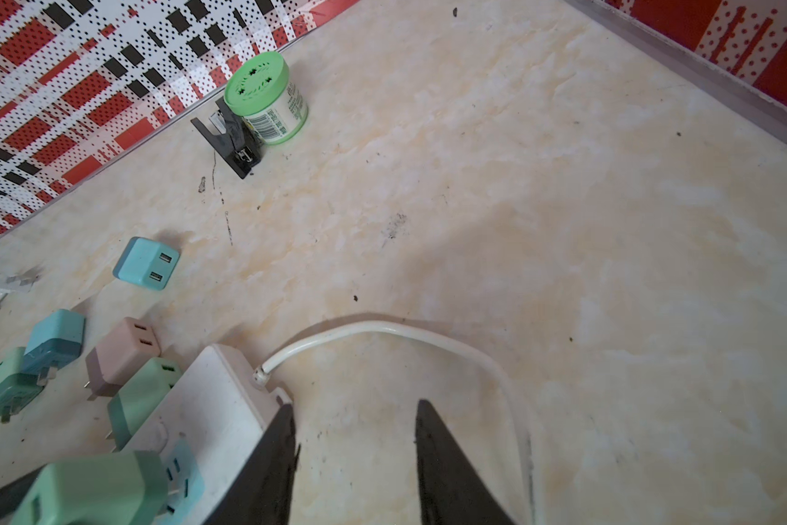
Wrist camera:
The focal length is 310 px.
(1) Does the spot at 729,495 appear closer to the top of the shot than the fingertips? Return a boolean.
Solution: false
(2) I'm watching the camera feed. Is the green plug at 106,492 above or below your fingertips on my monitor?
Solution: below
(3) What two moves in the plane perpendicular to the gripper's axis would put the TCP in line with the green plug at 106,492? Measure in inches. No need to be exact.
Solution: 4 to the left, 2 down
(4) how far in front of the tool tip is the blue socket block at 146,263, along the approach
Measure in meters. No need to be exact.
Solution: 0.18
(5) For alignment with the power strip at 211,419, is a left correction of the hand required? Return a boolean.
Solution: true
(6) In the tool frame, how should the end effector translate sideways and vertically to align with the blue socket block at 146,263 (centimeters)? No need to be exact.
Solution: 18 to the left, 5 down
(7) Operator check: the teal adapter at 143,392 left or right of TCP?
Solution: left
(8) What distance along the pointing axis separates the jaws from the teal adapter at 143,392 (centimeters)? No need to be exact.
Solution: 9
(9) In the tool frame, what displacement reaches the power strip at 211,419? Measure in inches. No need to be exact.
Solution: 3 to the left, 3 down, 2 forward
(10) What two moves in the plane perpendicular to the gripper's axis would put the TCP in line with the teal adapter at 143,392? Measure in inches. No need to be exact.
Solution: 6 to the left, 4 down
